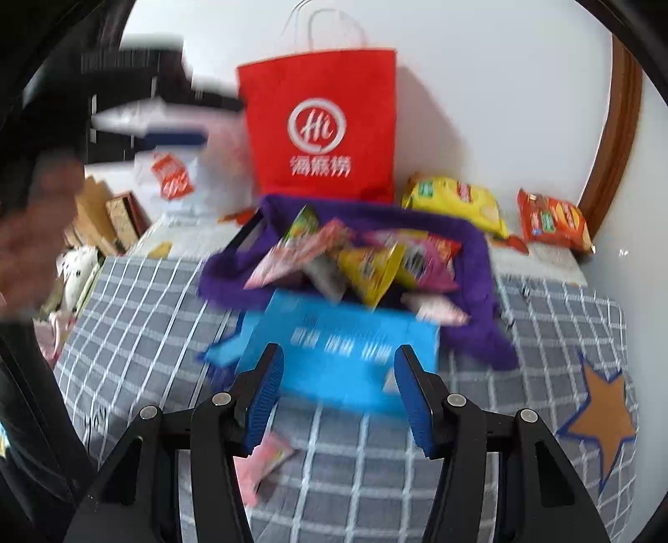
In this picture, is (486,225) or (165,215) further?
(165,215)

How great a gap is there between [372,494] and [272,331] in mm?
164

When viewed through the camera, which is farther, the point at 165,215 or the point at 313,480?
the point at 165,215

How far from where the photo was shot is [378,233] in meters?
0.276

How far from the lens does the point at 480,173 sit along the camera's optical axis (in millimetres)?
415

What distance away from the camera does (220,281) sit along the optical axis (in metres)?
0.277

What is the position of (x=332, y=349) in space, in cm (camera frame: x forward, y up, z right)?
(19.3, -5.0, -0.5)

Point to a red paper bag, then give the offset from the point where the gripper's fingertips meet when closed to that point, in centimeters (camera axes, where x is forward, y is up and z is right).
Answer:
[321,126], offset (18.8, 26.2, -2.7)

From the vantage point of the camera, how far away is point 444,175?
1.443 feet

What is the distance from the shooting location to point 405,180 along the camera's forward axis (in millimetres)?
463

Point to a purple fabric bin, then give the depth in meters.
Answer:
[476, 267], 0.286 meters

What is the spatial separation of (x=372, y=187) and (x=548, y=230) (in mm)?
336

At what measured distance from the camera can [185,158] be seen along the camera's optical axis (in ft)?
1.073

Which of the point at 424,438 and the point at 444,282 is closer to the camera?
the point at 424,438

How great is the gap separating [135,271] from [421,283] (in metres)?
0.443

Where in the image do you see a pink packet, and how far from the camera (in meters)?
[266, 460], 0.175 meters

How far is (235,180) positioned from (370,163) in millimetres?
235

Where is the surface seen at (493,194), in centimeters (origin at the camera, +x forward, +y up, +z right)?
(43.7, 18.5, 31.7)

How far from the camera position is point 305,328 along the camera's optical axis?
0.207m

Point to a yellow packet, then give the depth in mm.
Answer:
[455,200], 376 mm

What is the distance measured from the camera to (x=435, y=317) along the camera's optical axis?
9.25 inches

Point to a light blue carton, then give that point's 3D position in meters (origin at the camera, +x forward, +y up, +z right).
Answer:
(346, 338), at (0.199, -0.042, 0.006)
